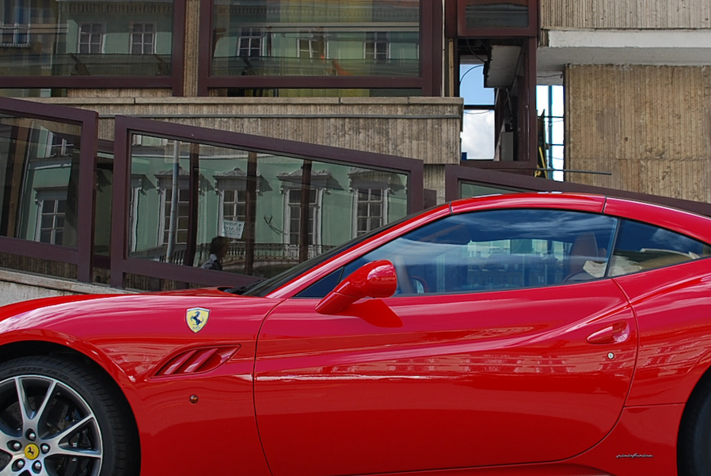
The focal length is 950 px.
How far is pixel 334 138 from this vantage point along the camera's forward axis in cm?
739

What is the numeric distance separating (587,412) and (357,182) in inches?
122

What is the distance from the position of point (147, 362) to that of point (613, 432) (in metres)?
1.66

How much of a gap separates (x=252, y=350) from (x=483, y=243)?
0.93 metres

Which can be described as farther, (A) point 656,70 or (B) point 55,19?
(A) point 656,70

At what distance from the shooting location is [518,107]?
40.4 feet

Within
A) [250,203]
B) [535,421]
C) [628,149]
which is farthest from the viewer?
[628,149]

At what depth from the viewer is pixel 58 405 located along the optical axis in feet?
11.9

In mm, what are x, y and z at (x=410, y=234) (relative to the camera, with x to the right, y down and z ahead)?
(210, -16, 3628)

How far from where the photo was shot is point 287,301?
355 cm

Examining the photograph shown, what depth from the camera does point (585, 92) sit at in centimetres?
1341

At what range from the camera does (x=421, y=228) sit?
363 cm

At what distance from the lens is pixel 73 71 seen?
8184 mm

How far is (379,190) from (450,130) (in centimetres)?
143

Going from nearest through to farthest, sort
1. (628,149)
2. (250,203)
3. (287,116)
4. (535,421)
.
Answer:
(535,421) → (250,203) → (287,116) → (628,149)

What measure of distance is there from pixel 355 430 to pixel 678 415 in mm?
1118

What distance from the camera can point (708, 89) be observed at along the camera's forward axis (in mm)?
13404

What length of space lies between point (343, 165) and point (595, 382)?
10.3 feet

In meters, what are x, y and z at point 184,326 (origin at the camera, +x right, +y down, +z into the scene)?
(-0.62, 0.32, 3.54)

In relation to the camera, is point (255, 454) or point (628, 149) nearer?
point (255, 454)

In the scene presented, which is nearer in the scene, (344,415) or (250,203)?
(344,415)

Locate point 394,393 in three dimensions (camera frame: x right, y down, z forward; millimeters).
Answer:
(137, 534, 3346)

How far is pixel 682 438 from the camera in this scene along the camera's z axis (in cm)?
335
